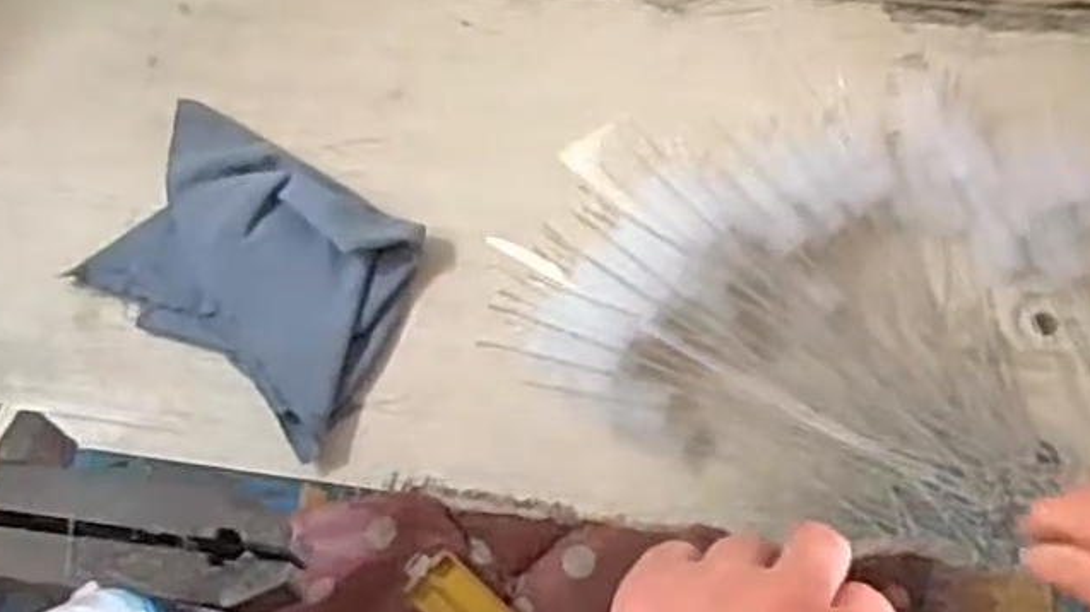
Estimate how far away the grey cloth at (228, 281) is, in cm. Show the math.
Opposite edges: (88, 258), (349, 423)
True size ≈ 14.5 cm
Apparent size = √((349 - 88)² + (423 - 258)²) = 309 px
Focal length ≈ 1130 px
Depth = focal length × true size / apparent size = 1130 × 14.5 / 309 = 53.0 cm
